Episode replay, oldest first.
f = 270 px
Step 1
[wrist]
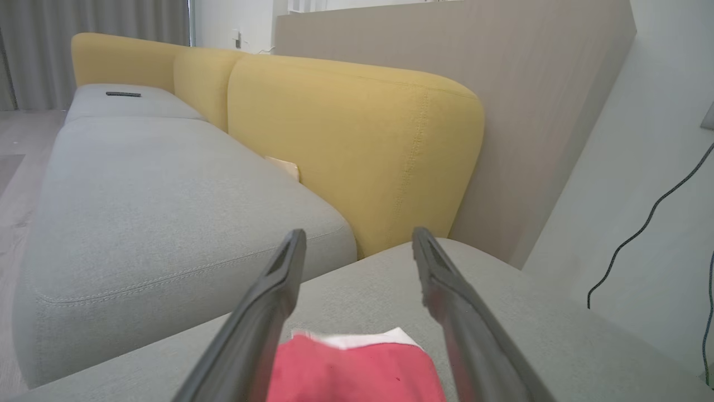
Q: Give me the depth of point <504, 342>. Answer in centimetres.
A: 6.0 cm
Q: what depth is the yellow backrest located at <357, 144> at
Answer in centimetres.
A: 65.3 cm
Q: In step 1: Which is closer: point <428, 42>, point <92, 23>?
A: point <428, 42>
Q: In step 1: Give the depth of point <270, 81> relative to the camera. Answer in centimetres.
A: 95.5 cm
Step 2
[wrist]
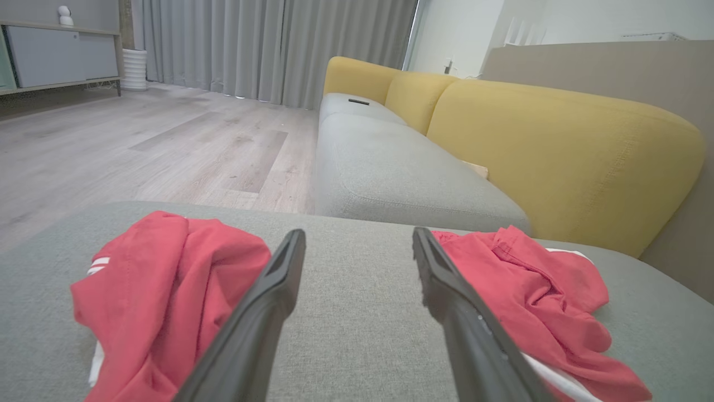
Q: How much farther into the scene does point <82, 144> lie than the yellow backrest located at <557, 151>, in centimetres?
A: 55.4 cm
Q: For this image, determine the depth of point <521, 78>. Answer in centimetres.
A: 136.0 cm
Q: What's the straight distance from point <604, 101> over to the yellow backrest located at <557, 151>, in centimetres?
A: 16.1 cm
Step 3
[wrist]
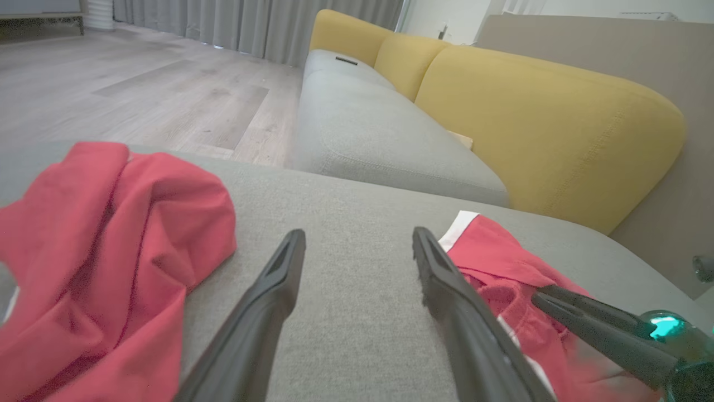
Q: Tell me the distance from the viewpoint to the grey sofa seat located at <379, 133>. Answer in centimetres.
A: 69.8 cm
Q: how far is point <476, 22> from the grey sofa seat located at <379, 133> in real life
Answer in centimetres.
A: 152.2 cm
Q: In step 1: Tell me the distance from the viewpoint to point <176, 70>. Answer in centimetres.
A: 194.6 cm
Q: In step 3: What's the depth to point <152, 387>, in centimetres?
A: 12.5 cm
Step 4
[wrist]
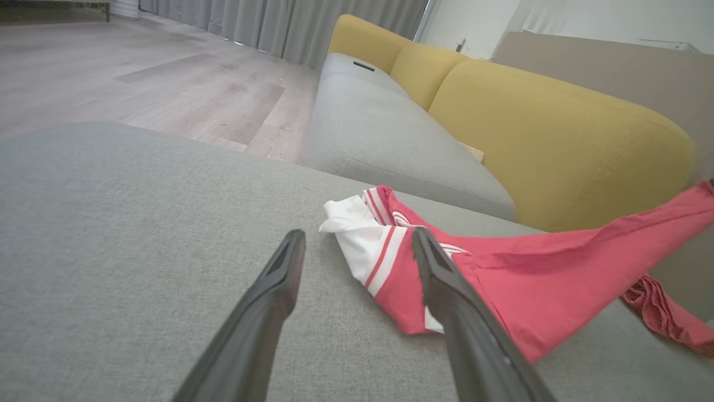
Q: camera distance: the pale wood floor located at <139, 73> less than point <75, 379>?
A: nope
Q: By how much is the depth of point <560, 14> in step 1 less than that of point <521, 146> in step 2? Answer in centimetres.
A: 31.2 cm
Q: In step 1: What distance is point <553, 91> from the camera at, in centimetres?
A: 60.4 cm
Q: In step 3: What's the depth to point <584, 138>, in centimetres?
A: 63.4 cm
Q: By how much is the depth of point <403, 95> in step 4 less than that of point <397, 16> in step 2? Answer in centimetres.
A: 157.6 cm
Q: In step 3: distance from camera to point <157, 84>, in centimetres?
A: 154.1 cm
